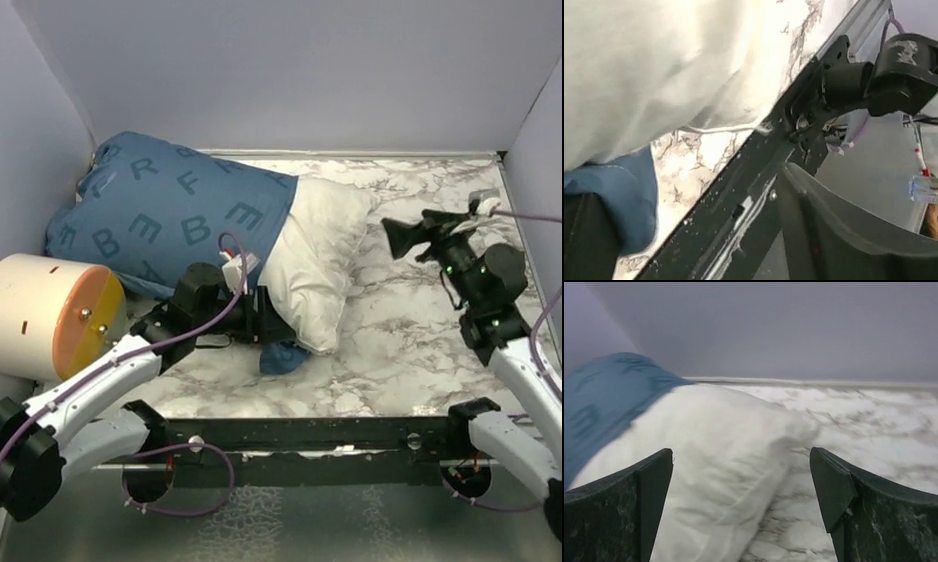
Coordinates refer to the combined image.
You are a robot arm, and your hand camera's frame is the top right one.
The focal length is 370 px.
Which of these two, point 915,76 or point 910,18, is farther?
point 910,18

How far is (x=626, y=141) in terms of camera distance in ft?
0.367

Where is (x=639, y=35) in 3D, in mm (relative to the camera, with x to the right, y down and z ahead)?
(-23, -21, 73)

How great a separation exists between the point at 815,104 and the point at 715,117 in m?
0.332

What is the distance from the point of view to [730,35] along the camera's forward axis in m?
0.106

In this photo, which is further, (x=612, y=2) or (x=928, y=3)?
(x=928, y=3)

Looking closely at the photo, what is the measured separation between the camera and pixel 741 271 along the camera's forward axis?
39.5 cm

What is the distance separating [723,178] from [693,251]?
0.075 m

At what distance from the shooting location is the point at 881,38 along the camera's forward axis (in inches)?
27.23

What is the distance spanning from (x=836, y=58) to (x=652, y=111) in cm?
47.1

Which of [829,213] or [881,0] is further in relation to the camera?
[881,0]

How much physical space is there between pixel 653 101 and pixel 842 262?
0.063 meters

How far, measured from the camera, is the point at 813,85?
1.596ft

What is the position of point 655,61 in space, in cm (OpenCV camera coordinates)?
(-2.2, -1.8, 8.4)

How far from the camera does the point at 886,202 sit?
0.735 m

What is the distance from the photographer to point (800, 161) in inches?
18.86

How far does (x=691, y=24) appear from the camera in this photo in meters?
0.088
